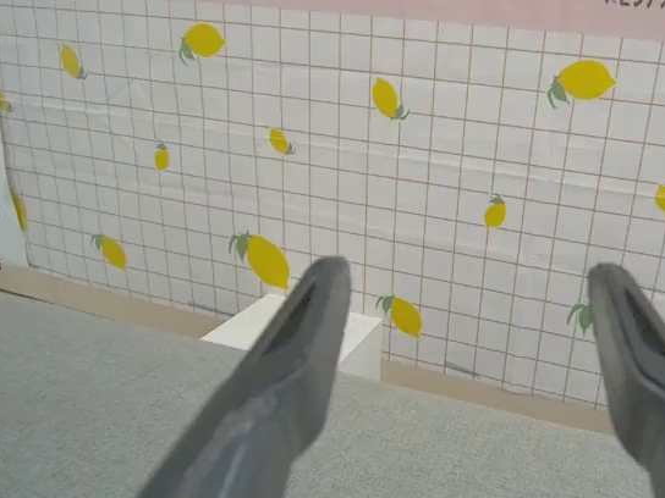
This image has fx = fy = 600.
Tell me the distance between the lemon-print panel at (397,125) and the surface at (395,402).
It comes to 52.4 cm.
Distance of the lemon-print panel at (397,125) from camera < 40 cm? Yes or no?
no
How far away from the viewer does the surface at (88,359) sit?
Close to 47.5 cm.
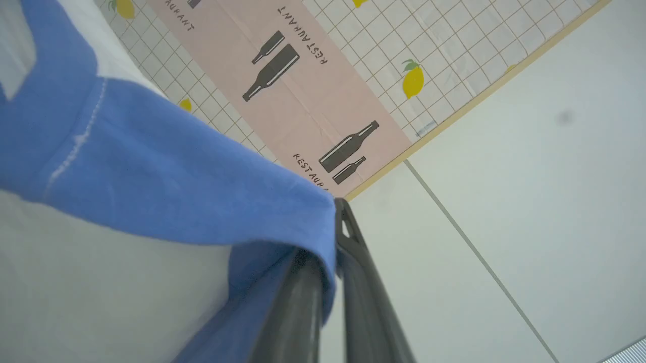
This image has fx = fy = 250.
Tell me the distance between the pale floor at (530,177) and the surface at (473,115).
It comes to 27.5 cm.
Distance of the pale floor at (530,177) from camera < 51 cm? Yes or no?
no
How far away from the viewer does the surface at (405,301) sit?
Close to 89.4 cm.
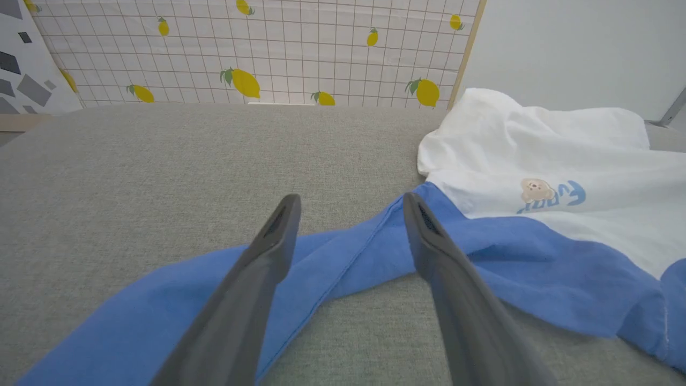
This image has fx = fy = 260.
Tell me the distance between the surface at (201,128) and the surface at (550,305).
It comes to 34.2 cm.
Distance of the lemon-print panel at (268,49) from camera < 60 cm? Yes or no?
no
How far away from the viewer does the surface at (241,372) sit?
Close to 5.9 cm.
